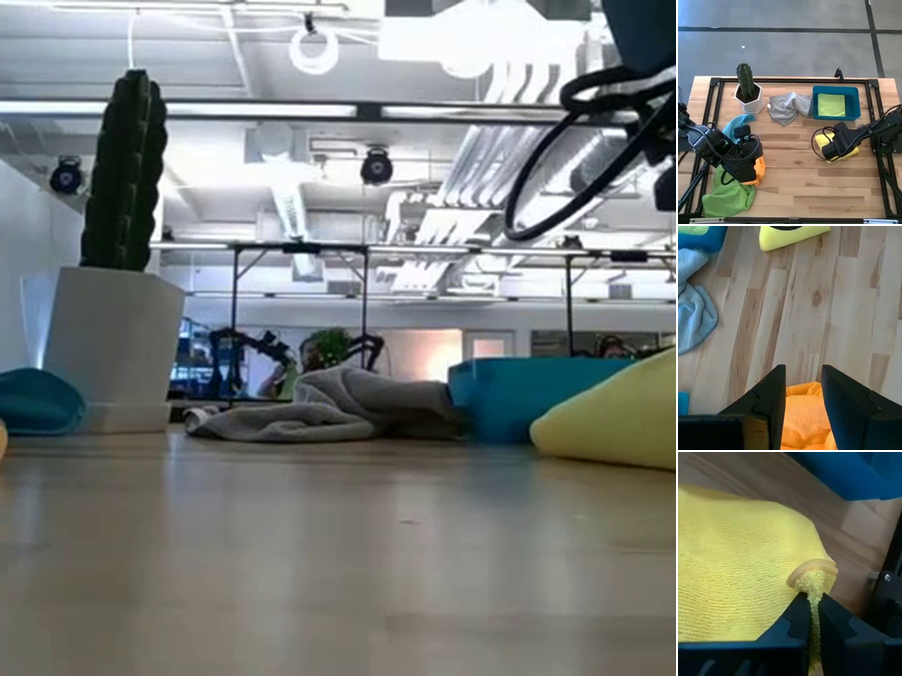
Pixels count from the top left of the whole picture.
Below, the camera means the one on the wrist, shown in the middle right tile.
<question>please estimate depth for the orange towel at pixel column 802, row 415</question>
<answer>It's roughly 12.5 inches from the lens.</answer>
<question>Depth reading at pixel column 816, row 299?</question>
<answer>I'd say 16.0 inches.</answer>
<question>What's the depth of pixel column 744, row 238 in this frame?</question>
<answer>Somewhere near 18.0 inches.</answer>
